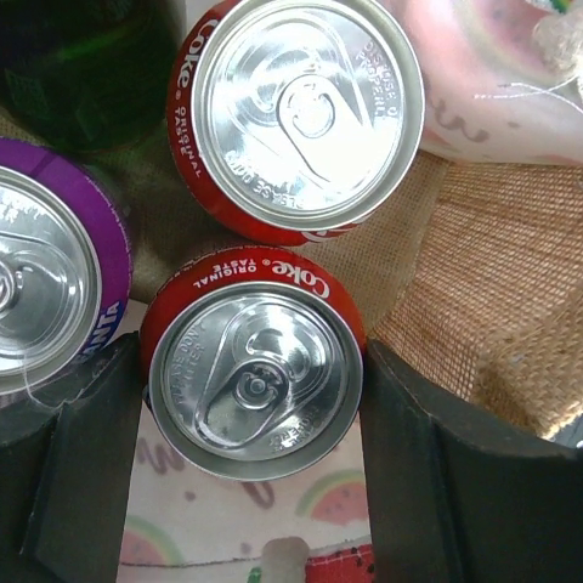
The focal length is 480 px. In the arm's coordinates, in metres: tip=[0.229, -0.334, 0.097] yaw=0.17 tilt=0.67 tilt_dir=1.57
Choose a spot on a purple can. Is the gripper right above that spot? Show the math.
Purple can: at (0, 266)
Spot straight below the gripper: (248, 348)
Error right in the picture: about -0.058 m
Error up in the picture: about 0.032 m
Picture right, in the arm's axes = (cos(yaw), sin(yaw)) = (cos(0.17), sin(0.17)) = (0.986, 0.169)
Picture up, in the arm's axes = (-sin(yaw), cos(yaw)) = (-0.169, 0.986)
Move = error right * picture right + error up * picture up = -0.058 * (0.986, 0.169) + 0.032 * (-0.169, 0.986) = (-0.063, 0.022) m
New position = tip + move = (0.229, -0.334) + (-0.063, 0.022) = (0.166, -0.312) m
Length of the move = sqrt((-0.063)^2 + 0.022^2) = 0.067 m
Lined up (within 0.02 m)? 0.067 >= 0.02, so no
